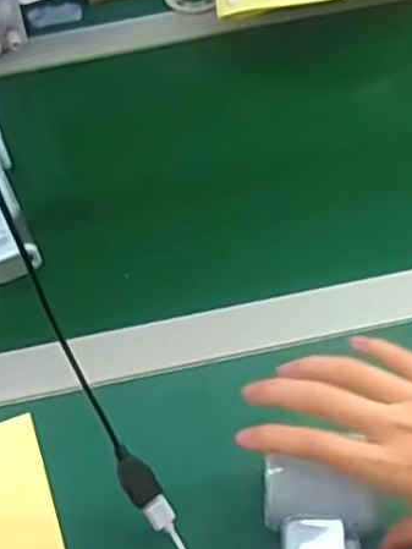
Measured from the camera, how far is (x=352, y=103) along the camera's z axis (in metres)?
0.847

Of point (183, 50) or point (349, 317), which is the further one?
point (183, 50)

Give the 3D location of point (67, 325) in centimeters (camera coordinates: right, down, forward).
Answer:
(-16.0, 6.0, 89.1)

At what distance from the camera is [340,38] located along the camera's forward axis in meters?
0.821

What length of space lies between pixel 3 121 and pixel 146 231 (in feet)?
0.661

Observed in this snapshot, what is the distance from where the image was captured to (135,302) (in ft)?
3.011

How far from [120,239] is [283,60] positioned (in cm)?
26.3

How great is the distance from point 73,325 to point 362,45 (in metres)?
0.437

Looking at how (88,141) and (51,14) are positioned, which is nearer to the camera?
(51,14)

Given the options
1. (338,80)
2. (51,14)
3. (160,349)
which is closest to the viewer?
(160,349)

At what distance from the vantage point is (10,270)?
1.870 feet

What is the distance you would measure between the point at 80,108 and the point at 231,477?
0.473 metres

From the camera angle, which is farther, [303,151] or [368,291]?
[303,151]

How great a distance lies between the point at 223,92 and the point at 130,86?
3.96 inches

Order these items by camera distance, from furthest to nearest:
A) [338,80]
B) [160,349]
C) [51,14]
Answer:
[338,80] > [51,14] > [160,349]

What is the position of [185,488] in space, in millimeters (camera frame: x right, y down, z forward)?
(-13, 139, 496)

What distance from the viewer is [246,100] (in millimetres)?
858

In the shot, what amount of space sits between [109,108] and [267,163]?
18.6cm

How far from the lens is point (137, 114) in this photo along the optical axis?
84.9cm

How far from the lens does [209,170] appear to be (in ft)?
2.915

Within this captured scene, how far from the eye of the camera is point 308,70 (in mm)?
839

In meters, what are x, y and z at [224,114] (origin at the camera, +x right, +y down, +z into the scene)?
(0.020, -0.175, 0.864)

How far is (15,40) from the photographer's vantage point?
0.722 m
